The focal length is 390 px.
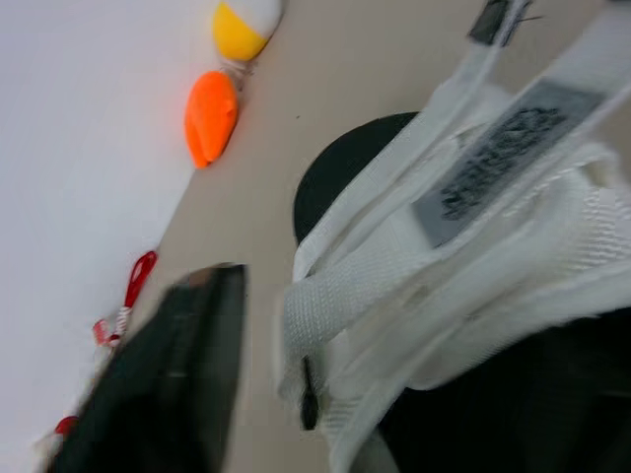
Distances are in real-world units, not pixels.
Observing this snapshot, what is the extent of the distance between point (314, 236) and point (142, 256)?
0.53 metres

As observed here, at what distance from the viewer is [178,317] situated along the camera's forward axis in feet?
0.20

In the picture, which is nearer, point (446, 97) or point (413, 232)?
point (413, 232)

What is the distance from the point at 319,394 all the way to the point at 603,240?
67 millimetres

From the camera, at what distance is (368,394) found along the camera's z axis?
8.8 cm

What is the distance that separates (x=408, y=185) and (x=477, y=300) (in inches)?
1.66

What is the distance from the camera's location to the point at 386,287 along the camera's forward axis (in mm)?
83

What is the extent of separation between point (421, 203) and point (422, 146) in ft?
0.11

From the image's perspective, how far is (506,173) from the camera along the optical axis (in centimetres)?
7.7

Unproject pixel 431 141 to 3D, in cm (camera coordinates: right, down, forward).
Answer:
(3.5, -2.9, 11.5)

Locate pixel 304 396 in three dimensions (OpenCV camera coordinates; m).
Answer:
(-0.003, 0.038, 0.092)

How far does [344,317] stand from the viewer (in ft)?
0.29

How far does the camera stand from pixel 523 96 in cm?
8.4

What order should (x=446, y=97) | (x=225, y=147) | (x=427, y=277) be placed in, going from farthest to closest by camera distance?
1. (x=225, y=147)
2. (x=446, y=97)
3. (x=427, y=277)

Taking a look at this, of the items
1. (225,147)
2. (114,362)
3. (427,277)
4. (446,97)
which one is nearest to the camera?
(114,362)

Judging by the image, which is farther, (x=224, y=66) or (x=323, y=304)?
(x=224, y=66)

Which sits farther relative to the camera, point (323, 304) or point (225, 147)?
point (225, 147)

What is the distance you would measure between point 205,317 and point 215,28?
1.733ft

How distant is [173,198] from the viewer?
57.9cm

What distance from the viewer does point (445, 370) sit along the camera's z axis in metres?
0.08

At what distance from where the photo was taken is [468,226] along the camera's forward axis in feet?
0.26

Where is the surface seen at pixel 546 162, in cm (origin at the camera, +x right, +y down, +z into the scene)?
(4.5, -1.5, 7.4)

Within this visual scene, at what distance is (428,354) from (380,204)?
46mm
